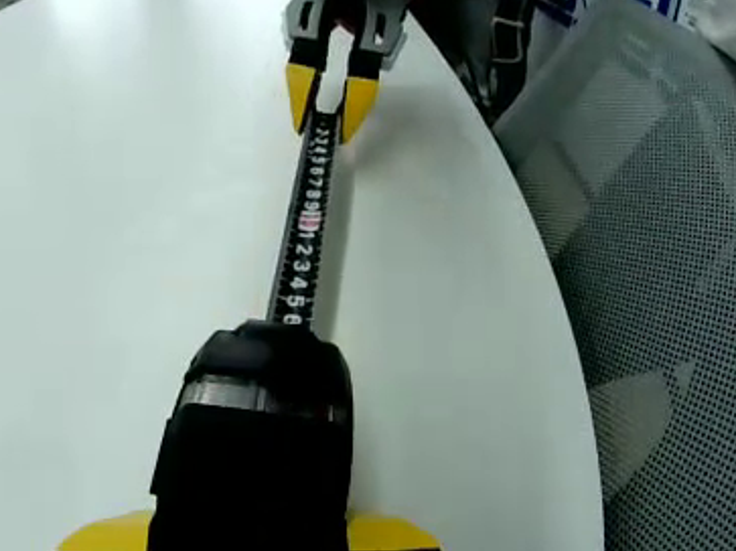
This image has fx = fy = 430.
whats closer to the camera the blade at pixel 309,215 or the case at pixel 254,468 case
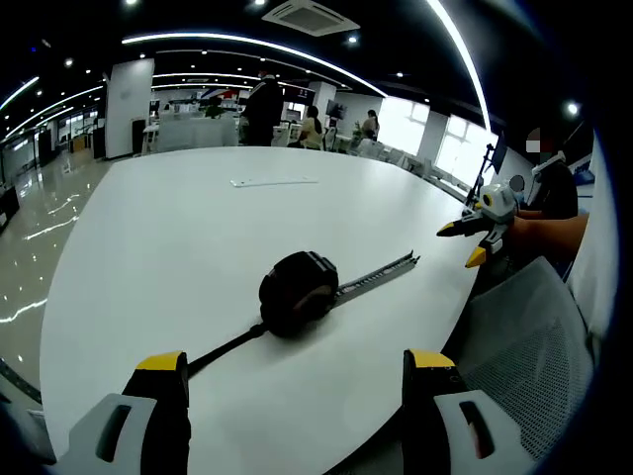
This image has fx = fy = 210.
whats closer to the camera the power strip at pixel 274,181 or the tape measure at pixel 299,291 tape measure
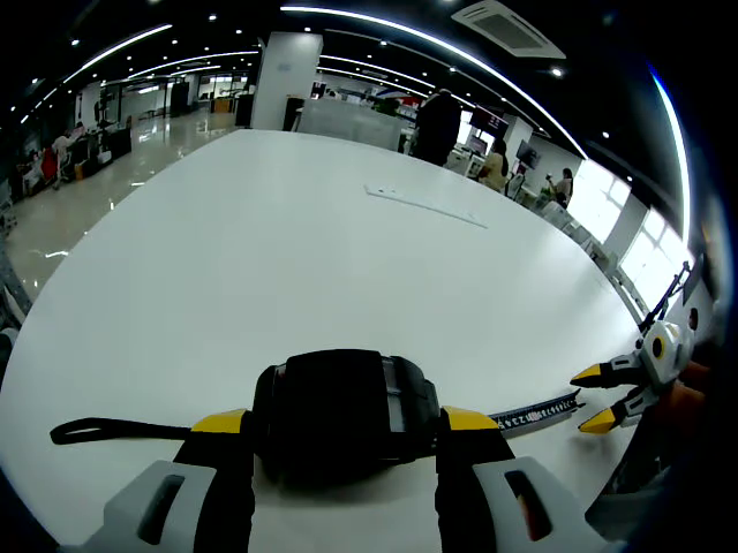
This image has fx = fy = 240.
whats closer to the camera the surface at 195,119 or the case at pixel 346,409 case at pixel 346,409
